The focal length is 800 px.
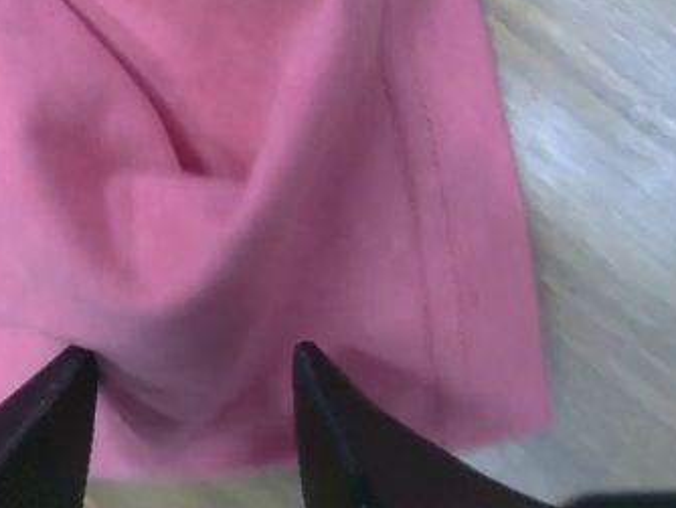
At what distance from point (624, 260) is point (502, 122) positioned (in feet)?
0.11

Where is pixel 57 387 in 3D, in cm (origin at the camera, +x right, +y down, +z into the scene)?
(-4.3, 2.0, 11.6)

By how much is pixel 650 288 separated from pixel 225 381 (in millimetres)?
80

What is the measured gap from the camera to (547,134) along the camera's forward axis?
14.9 cm

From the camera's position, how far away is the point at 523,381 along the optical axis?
0.16m

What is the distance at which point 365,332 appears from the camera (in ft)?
0.51

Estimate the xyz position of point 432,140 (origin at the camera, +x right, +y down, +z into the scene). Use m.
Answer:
(0.016, -0.020, 0.146)

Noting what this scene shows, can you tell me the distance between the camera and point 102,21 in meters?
0.14

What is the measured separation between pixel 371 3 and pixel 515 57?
1.31 inches

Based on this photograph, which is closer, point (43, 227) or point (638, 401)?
point (43, 227)

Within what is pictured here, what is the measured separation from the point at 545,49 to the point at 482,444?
0.245ft

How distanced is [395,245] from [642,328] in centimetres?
4.8

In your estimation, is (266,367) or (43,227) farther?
(266,367)

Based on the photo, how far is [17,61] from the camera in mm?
127

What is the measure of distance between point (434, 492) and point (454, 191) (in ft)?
0.25

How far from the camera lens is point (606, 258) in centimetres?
15.4

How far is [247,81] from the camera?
0.14 meters

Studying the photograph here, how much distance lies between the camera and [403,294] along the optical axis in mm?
152

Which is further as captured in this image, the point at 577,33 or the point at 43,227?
the point at 577,33

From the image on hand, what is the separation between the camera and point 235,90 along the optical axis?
0.462 feet

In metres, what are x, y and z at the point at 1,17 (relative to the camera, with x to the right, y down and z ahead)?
(-0.058, -0.041, 0.131)
